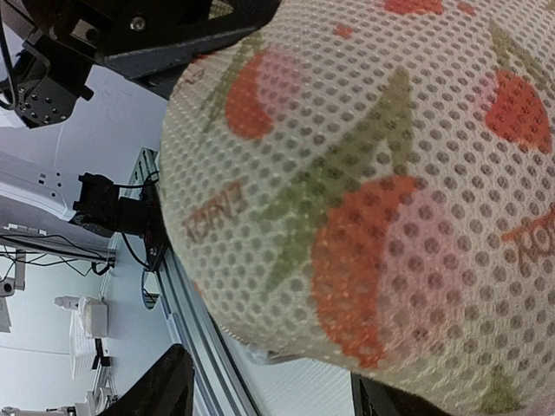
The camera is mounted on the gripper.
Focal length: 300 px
**Question:** Tell me how far into the scene point (151, 217) sits, measured from the camera.
**Answer:** Around 48.7 cm.

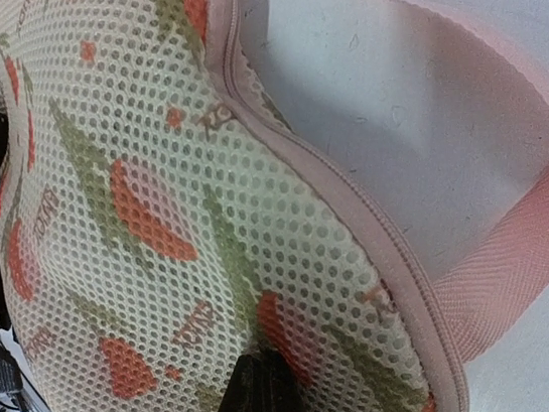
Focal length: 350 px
**Question:** Tell me how far into the scene point (178, 174) sits, measured from the camera.
**Answer:** Around 8.4 cm.

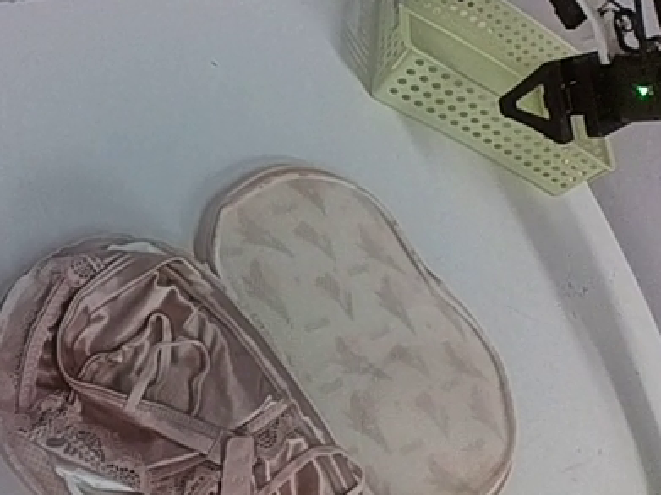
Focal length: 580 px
**Question:** Tell me how far into the scene point (359, 32) sits, measured from the camera.
**Answer:** Around 61.0 cm.

